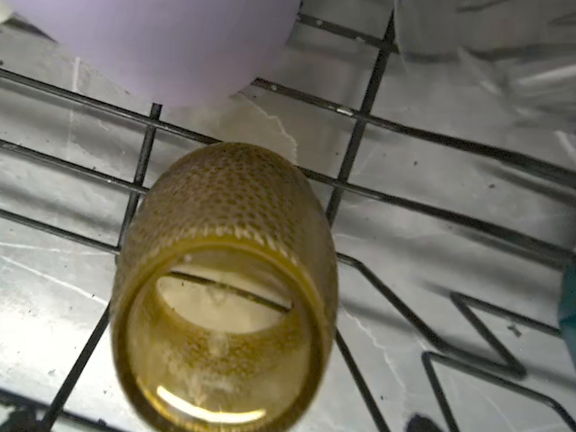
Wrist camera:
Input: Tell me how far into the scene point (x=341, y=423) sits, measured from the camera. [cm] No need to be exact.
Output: 23 centimetres
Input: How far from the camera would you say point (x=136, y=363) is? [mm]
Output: 109 millimetres
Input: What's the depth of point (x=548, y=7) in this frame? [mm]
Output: 112 millimetres
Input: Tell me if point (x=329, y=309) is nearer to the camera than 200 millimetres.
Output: yes
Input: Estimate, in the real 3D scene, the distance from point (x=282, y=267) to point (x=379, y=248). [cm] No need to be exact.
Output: 12 centimetres
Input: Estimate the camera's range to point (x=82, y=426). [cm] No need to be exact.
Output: 22 centimetres
